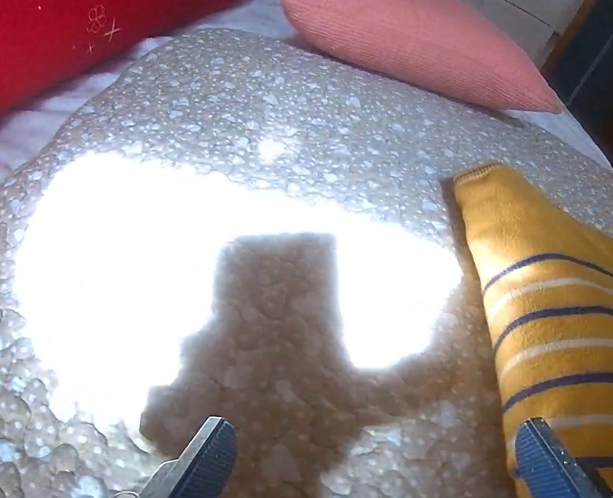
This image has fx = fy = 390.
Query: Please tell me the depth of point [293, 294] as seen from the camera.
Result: The estimated depth of point [293, 294] from the camera is 22.9 cm.
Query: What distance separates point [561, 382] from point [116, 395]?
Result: The 3D distance between point [561, 382] and point [116, 395] comes to 23.1 cm.
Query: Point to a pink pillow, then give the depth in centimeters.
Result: [412, 38], 45.0 cm
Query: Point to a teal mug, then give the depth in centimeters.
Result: I don't see the teal mug anywhere in the frame.
